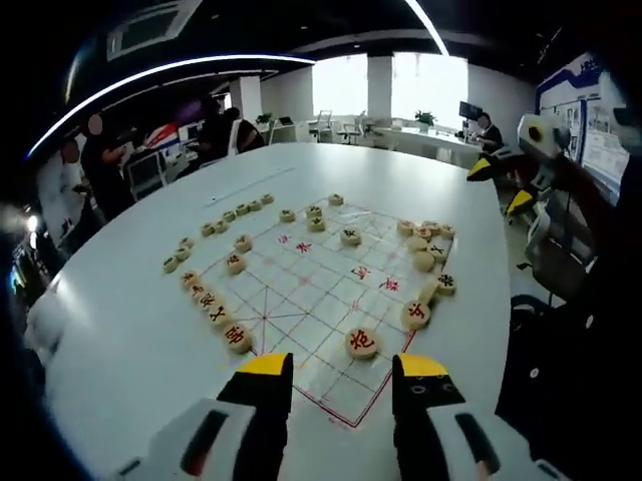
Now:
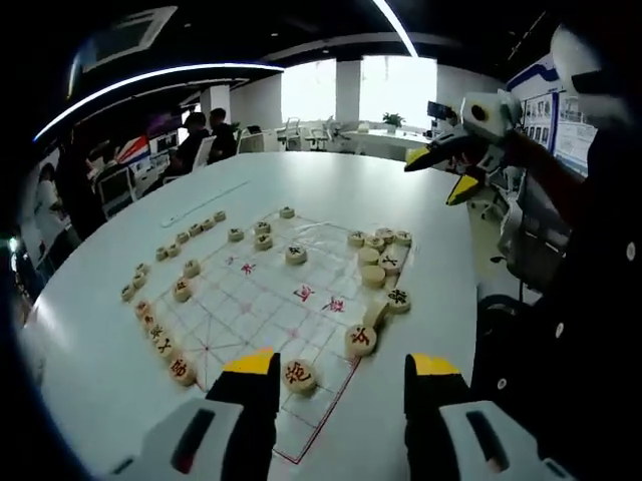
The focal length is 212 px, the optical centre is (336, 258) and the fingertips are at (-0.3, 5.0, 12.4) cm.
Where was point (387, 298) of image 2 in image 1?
[437, 281]
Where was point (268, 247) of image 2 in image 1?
[321, 229]
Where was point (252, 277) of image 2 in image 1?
[308, 255]
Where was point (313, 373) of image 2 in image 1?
[375, 340]
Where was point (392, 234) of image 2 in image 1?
[438, 227]
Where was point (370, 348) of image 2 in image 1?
[424, 322]
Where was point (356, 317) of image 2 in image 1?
[411, 295]
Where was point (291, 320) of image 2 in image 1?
[350, 294]
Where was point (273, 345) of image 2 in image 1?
[334, 316]
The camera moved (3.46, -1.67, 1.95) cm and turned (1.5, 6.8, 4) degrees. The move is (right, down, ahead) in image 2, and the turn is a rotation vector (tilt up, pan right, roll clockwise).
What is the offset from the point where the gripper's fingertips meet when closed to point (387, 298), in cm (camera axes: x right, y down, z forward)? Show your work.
In image 1: (437, 281)
Lens distortion: too large to triangulate
Estimated depth ~ 19.6 cm
Right of the camera ~ 4.9 cm
Down from the camera ~ 3.8 cm
From the fingertips = (right, down, depth) - fingertips = (4.9, 3.8, 19.6) - (-0.3, 5.0, 12.4) = (5.2, -1.2, 7.2) cm
Between the fingers? no
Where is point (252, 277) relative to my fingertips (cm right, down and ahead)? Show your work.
In image 1: (308, 255)
Lens distortion: too large to triangulate
Estimated depth ~ 23.7 cm
Right of the camera ~ -10.0 cm
Down from the camera ~ 2.2 cm
From the fingertips = (right, down, depth) - fingertips = (-10.0, 2.2, 23.7) - (-0.3, 5.0, 12.4) = (-9.7, -2.8, 11.3) cm
Between the fingers? no
